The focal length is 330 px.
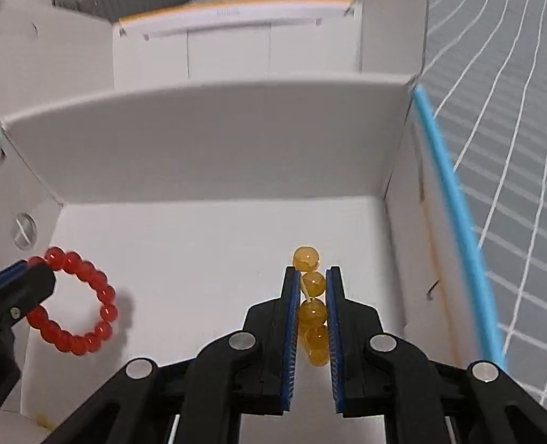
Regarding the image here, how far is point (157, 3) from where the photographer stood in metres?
0.620

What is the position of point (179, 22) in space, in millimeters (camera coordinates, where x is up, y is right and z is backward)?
(257, -132, -366)

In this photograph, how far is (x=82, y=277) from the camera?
17.4cm

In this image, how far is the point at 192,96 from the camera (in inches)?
7.59

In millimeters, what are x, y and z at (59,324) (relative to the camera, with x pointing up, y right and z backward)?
(-92, -191, -239)

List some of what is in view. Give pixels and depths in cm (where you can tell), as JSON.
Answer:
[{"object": "amber bead bracelet", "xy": [311, 315]}, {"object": "white box", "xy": [200, 148], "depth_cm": 23.1}]

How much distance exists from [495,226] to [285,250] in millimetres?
186

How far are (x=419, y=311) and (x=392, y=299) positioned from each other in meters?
0.046

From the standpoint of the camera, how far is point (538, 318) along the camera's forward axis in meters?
0.194

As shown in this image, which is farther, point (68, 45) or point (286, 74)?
point (68, 45)

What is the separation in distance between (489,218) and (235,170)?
22.5 cm

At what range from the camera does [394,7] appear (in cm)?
21.4

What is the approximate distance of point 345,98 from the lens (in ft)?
0.616

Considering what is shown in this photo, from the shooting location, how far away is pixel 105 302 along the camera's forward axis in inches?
7.70

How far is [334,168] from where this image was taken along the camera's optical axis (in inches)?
9.56

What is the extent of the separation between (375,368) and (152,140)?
0.213 m

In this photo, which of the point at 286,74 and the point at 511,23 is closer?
the point at 286,74

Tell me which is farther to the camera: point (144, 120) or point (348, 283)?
point (348, 283)
